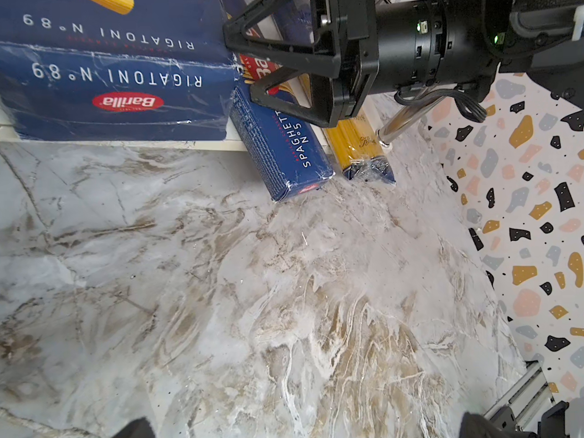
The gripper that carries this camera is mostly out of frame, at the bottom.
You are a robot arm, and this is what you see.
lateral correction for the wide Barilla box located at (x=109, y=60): left
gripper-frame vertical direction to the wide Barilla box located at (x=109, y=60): up
